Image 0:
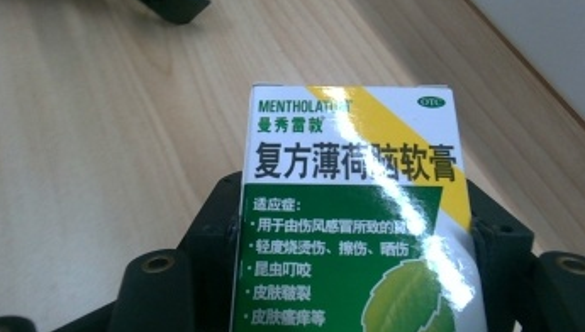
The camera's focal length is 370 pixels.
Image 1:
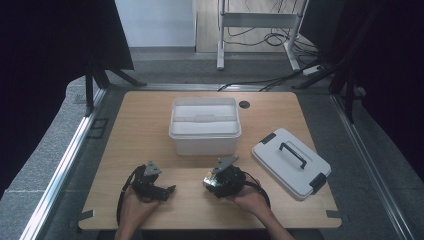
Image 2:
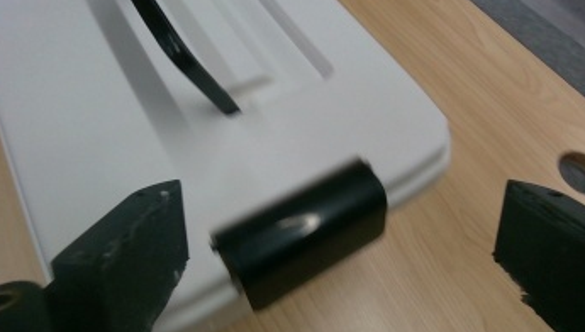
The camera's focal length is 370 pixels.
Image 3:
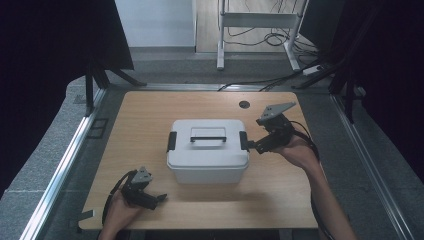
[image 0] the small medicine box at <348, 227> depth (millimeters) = 68
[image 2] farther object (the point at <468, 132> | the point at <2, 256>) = point at <468, 132>
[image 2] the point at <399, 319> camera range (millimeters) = 258
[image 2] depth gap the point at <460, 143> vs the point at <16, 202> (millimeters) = 48
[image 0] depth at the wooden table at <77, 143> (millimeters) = 166
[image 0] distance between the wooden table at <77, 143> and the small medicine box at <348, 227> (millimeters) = 146
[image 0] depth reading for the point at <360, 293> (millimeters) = 63
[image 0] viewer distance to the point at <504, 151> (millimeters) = 157
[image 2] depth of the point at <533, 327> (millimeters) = 258
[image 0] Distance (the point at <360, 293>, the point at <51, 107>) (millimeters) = 173
